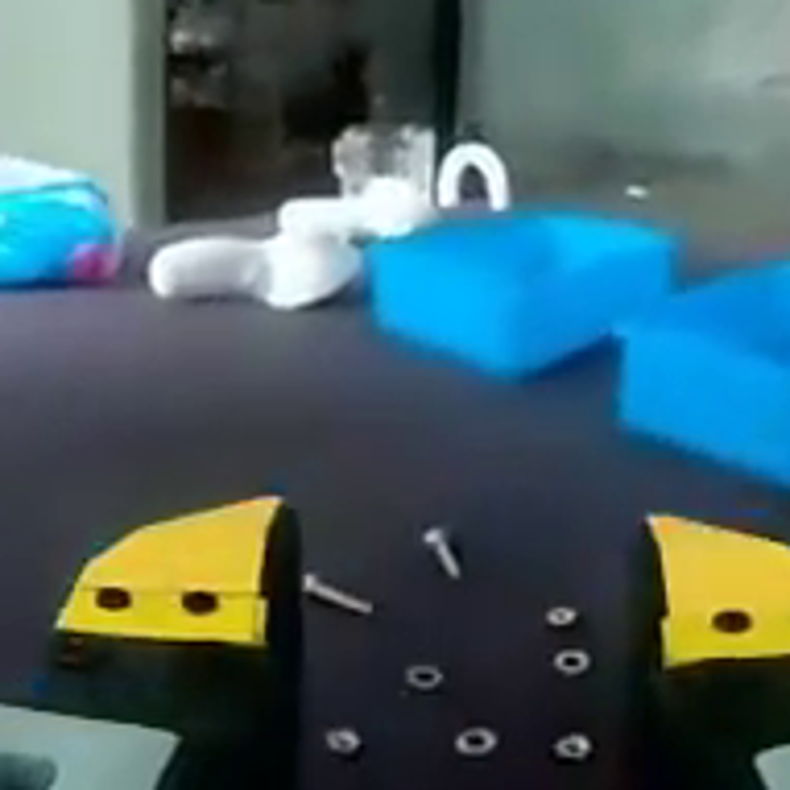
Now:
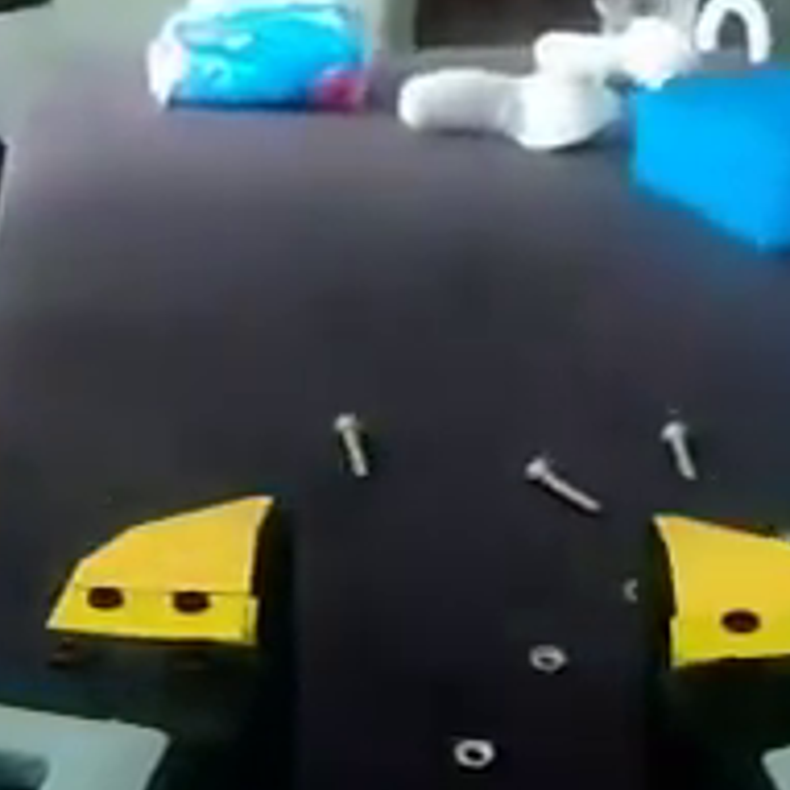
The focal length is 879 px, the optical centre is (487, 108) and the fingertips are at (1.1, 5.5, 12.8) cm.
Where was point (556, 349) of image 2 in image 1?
[318, 478]
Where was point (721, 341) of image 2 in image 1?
[474, 458]
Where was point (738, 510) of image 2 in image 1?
[504, 598]
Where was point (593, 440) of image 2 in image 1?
[361, 552]
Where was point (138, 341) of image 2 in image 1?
out of view
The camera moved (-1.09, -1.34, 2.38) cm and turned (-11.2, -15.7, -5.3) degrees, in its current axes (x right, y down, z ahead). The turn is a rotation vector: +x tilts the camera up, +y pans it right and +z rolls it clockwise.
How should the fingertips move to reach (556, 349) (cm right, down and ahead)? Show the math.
In image 1: (318, 478)
Lens distortion: too large to triangulate
Depth by eye ≈ 31.9 cm
Right of the camera ≈ 2.6 cm
Down from the camera ≈ 9.0 cm
From the fingertips = (right, down, depth) - fingertips = (2.6, 9.0, 31.9) - (1.1, 5.5, 12.8) = (1.5, 3.5, 19.1) cm
Between the fingers? no
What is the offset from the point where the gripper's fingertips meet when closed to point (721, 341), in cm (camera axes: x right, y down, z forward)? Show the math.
In image 1: (474, 458)
Lens distortion: too large to triangulate
Depth by eye ≈ 33.2 cm
Right of the camera ≈ 9.3 cm
Down from the camera ≈ 9.3 cm
From the fingertips = (right, down, depth) - fingertips = (9.3, 9.3, 33.2) - (1.1, 5.5, 12.8) = (8.2, 3.8, 20.4) cm
Between the fingers? no
